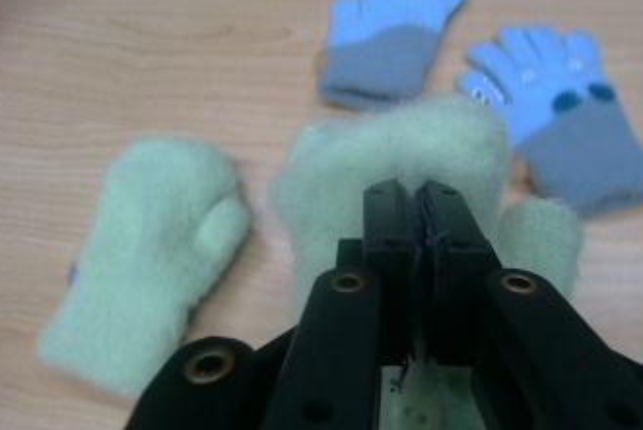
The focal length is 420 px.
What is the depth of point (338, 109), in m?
0.244
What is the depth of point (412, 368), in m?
0.080
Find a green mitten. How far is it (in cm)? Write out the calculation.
Pixel: (171, 222)
Edge pixels: (100, 386), (199, 145)
Apparent span = √((199 − 100)² + (386 − 145)²) = 261 px
Physical span ≈ 10.7 cm
Depth = focal length × physical span / apparent span = 420 × 10.7 / 261 = 17.2 cm
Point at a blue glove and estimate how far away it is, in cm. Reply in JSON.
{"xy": [389, 20], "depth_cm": 26.3}
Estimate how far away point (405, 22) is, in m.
0.259
